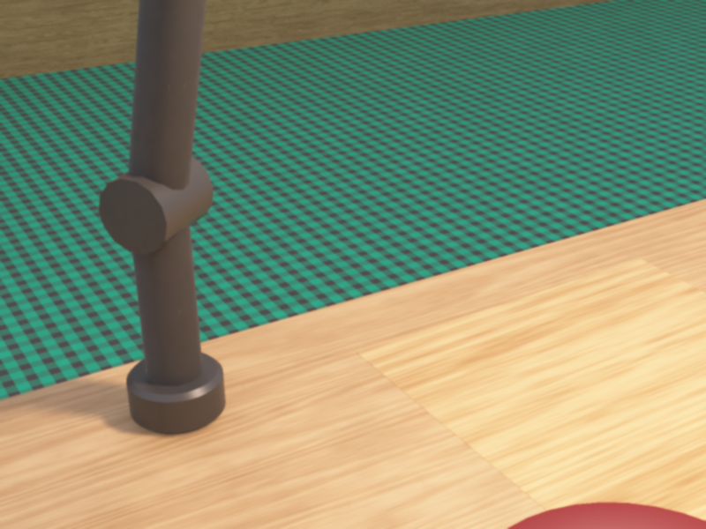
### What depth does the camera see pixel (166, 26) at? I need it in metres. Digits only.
0.74

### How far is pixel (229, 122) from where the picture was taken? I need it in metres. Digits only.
3.34

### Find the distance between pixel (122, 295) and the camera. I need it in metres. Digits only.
2.41

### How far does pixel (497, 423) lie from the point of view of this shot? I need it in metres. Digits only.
0.88

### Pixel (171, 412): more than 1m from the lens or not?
No.

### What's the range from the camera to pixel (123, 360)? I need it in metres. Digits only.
2.18

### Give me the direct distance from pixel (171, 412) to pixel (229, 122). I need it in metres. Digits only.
2.54

